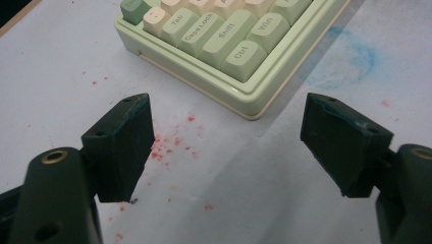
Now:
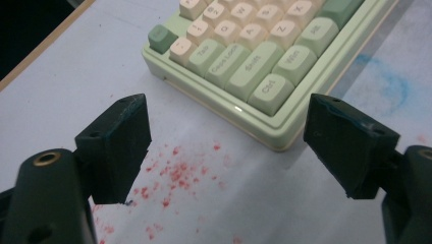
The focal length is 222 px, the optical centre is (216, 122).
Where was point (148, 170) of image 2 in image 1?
hidden
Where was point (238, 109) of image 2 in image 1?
[211, 77]
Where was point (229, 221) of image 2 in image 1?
[202, 188]
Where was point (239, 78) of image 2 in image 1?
[213, 45]
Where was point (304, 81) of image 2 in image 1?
[276, 48]
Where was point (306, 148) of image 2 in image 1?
[279, 117]
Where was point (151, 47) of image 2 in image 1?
[124, 18]
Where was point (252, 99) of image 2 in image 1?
[224, 65]
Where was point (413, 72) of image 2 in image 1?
[380, 42]
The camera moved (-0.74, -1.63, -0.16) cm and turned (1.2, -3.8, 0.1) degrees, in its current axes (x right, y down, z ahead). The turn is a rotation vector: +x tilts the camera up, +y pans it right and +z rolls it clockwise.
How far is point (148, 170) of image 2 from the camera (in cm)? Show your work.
Match in image 1: hidden, so can't triangulate
Depth by eye ≈ 16.3 cm
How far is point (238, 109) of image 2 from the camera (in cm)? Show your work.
Match in image 1: (211, 77)
Lens distortion: small
With the camera's turn undone = (211, 77) rotated by (-1.2, 3.8, -0.1) degrees = (226, 82)
Disparity in y = 82 - 109 = -27 px
Pixels from centre = 82 - 122 = -40 px
Depth = (focal length * move down - pixels from centre * move ahead) / disparity = (222 * (-1.63) - (-40) * (-0.16)) / (-27) = (-361.86 - 6.4) / (-27) = -368.26 / (-27) = 13.6 cm
